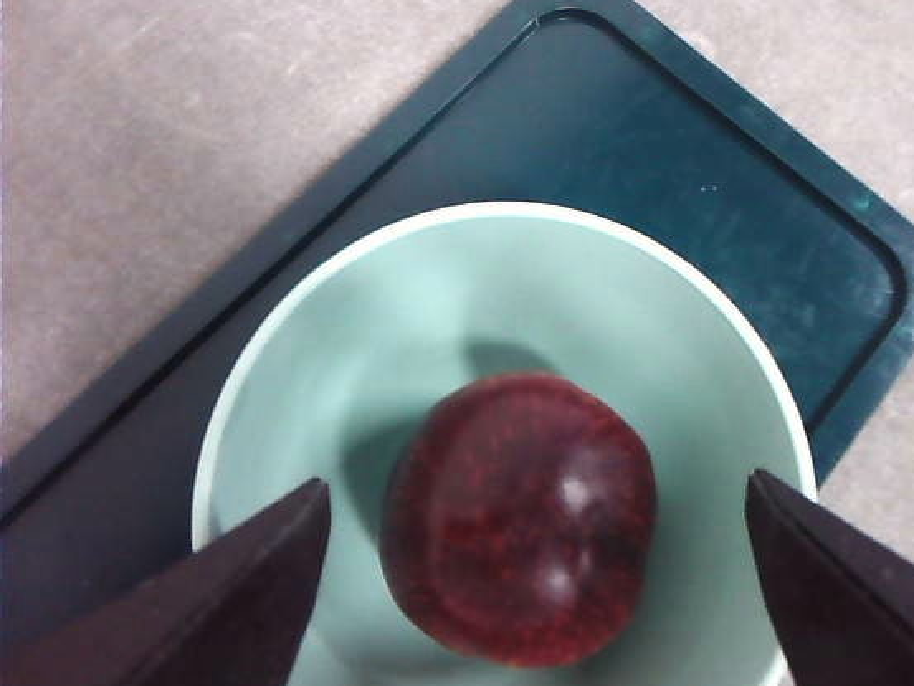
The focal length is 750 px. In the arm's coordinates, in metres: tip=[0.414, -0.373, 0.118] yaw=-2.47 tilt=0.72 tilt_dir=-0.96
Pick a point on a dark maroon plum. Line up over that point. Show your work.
Dark maroon plum: pixel (521, 521)
Spot straight below the gripper: (539, 513)
Gap right in the image ≈ -0.004 m
Gap up in the image ≈ -0.002 m
Image right, in the arm's axes = (cos(yaw), sin(yaw)) = (cos(-2.47), sin(-2.47)) = (-0.783, -0.622)
Image up, in the arm's axes = (-sin(yaw), cos(yaw)) = (0.622, -0.783)
Move = gap right * image right + gap up * image up = -0.004 * (-0.783, -0.622) + (-0.002) * (0.622, -0.783) = (0.002, 0.004) m
Target = tip + move = (0.414, -0.373) + (0.002, 0.004) = (0.416, -0.369) m
Length of the move = sqrt(0.002^2 + 0.004^2) = 0.004 m
Already lined up (within 0.02 m)? 0.004 < 0.02, so yes
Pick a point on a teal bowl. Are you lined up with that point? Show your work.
Teal bowl: pixel (333, 347)
Spot straight below the gripper: (539, 513)
Gap right in the image ≈ -0.050 m
Gap up in the image ≈ 0.041 m
Image right, in the arm's axes = (cos(yaw), sin(yaw)) = (cos(-2.47), sin(-2.47)) = (-0.783, -0.622)
Image up, in the arm's axes = (-sin(yaw), cos(yaw)) = (0.622, -0.783)
Move = gap right * image right + gap up * image up = -0.050 * (-0.783, -0.622) + 0.041 * (0.622, -0.783) = (0.065, -0.001) m
Target = tip + move = (0.414, -0.373) + (0.065, -0.001) = (0.479, -0.374) m
Length of the move = sqrt(0.065^2 + (-0.001)^2) = 0.065 m
Lined up (within 0.02 m)? 0.065 >= 0.02, so no
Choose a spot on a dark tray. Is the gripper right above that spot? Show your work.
Dark tray: pixel (695, 149)
Spot straight below the gripper: (539, 513)
Gap right in the image ≈ 0.053 m
Gap up in the image ≈ 0.119 m
Image right, in the arm's axes = (cos(yaw), sin(yaw)) = (cos(-2.47), sin(-2.47)) = (-0.783, -0.622)
Image up, in the arm's axes = (-sin(yaw), cos(yaw)) = (0.622, -0.783)
Move = gap right * image right + gap up * image up = 0.053 * (-0.783, -0.622) + 0.119 * (0.622, -0.783) = (0.033, -0.126) m
Target = tip + move = (0.414, -0.373) + (0.033, -0.126) = (0.447, -0.499) m
Length of the move = sqrt(0.033^2 + (-0.126)^2) = 0.130 m
Lined up (within 0.02 m)? 0.130 >= 0.02, so no
